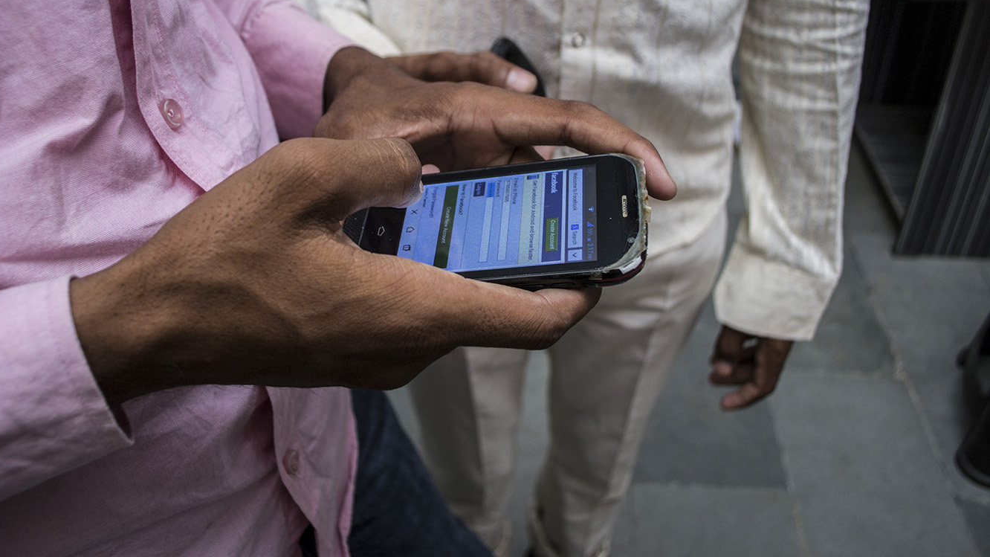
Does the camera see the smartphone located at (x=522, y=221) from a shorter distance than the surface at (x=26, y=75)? no
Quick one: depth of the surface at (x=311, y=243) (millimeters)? 246
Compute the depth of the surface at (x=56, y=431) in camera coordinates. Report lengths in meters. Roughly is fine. 0.23
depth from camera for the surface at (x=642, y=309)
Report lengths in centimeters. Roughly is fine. 48
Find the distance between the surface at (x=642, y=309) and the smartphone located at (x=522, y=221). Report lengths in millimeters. 181
